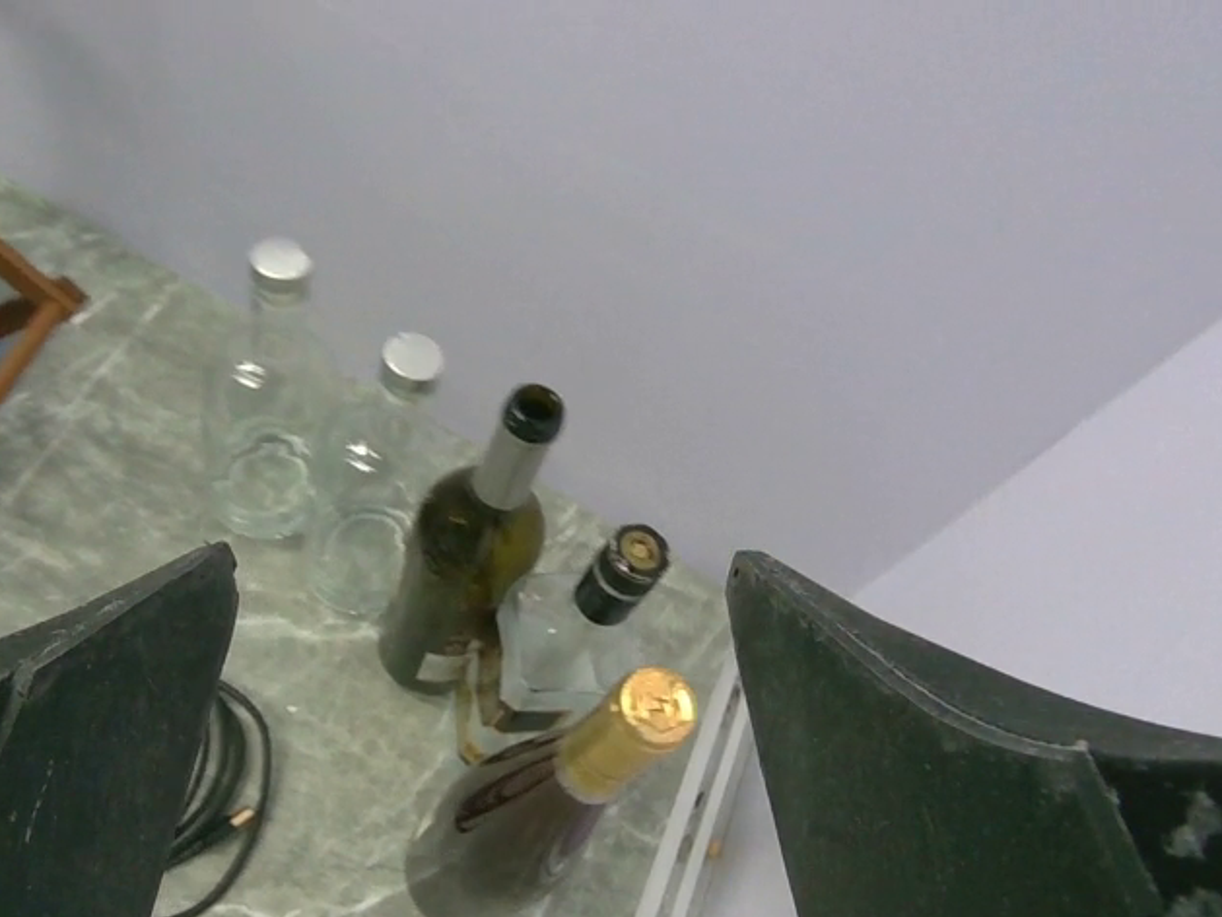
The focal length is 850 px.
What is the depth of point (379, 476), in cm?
51.9
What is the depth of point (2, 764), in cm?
8.2
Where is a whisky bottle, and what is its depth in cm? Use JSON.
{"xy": [544, 671], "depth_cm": 42.6}
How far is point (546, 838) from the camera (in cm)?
36.2
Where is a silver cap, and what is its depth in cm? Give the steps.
Pixel: (412, 358)
Edges: (381, 364), (443, 364)
Size in the image = 443 - 381 = 62 px
Real size ~ 3.4 cm
Distance from the camera = focal length * real size / size in the image = 850 * 3.4 / 62 = 46.6 cm
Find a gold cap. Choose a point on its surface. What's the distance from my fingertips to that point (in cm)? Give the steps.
Where the fingertips would meet: pixel (478, 568), depth ~ 14.9 cm
Gold cap: pixel (636, 729), depth ~ 28.0 cm
Ahead = object depth - fingertip depth = 28.0 - 14.9 = 13.1 cm
Right of the fingertips ~ 4.7 cm
Down from the fingertips ~ 7.0 cm
Straight-line distance = sqrt(ahead**2 + right**2 + down**2) = sqrt(13.1**2 + 4.7**2 + 7.0**2) = 15.6 cm
